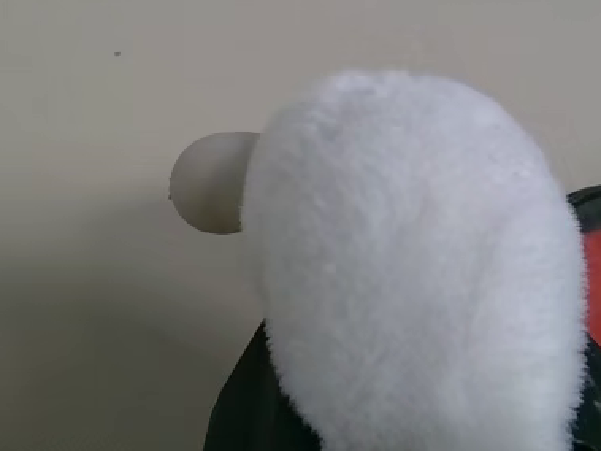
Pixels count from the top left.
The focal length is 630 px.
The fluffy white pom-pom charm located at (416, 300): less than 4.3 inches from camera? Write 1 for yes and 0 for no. 1
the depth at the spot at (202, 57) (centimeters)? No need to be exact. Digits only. 21
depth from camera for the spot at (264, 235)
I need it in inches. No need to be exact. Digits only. 3
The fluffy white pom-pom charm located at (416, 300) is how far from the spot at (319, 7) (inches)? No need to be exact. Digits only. 9
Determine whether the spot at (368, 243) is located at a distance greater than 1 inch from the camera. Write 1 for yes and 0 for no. 1
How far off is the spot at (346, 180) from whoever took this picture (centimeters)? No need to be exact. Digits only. 6
